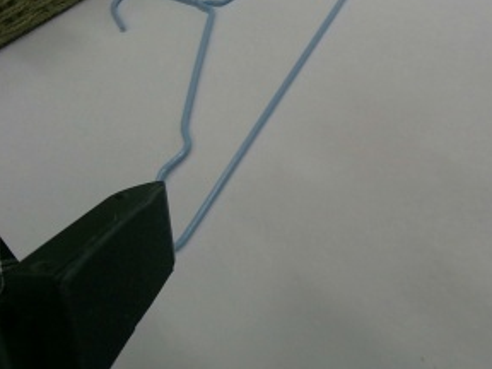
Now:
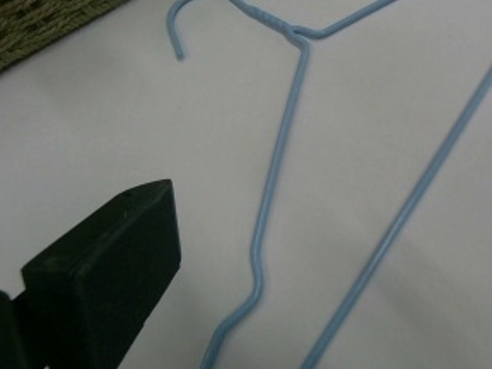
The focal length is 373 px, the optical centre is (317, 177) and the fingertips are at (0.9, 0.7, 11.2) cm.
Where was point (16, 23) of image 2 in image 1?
out of view
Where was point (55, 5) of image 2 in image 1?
[25, 4]
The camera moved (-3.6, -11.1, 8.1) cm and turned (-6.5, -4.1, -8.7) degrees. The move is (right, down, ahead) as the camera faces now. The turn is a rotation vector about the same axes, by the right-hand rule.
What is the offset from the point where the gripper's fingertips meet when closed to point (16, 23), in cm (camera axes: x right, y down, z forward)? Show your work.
Same point in image 1: out of view, so can't triangulate
Depth by eye: about 22.1 cm
Right of the camera: about -18.0 cm
Down from the camera: about -9.2 cm
Offset = (right, down, depth) - fingertips = (-18.0, -9.2, 22.1) - (0.9, 0.7, 11.2) = (-18.9, -9.9, 10.9) cm
Is that point where the fingertips would close? no
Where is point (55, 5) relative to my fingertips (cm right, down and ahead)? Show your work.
Same point in image 1: (25, 4)
Lens distortion: small
Without the rotation = (25, 4) rotated by (6.5, 4.1, 8.7) degrees = (81, -82)
Disparity in y = -82 - 5 = -87 px
Pixels from centre = -82 - 177 = -259 px
Depth = (focal length * move down - pixels from centre * move ahead) / disparity = (373 * (-11.1) - (-259) * 8.1) / (-87) = (-4140.3 - (-2097.9)) / (-87) = -2042.4 / (-87) = 23.5 cm
Right of the camera: about -16.7 cm
Down from the camera: about -10.9 cm
Offset = (right, down, depth) - fingertips = (-16.7, -10.9, 23.5) - (0.9, 0.7, 11.2) = (-17.6, -11.6, 12.3) cm
Is that point where the fingertips would close? no
